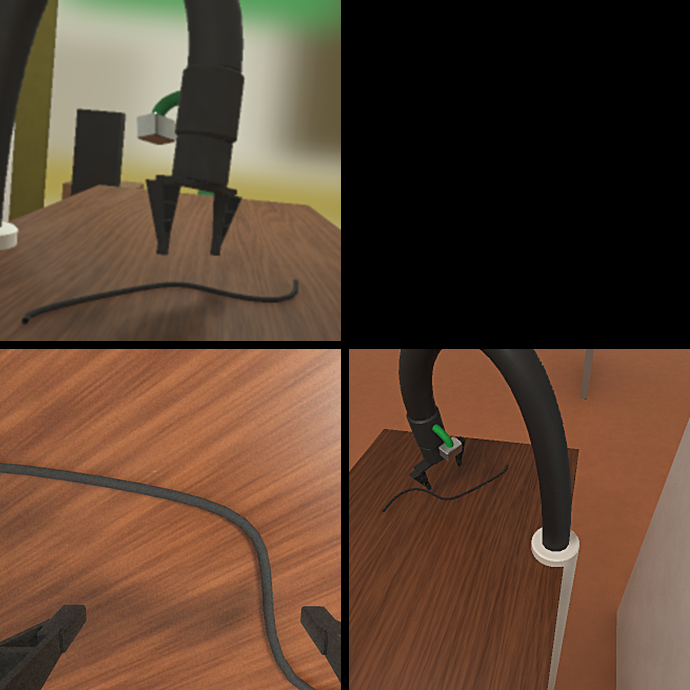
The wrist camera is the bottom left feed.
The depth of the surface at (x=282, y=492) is 13.0cm.
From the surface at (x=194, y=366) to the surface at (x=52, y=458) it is 8.1cm.
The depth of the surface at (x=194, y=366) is 12.6cm.
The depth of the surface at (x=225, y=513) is 13.3cm.
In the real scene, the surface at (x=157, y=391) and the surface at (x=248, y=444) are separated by 4.7cm, point to point.
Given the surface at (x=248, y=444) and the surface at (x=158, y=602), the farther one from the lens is the surface at (x=158, y=602).
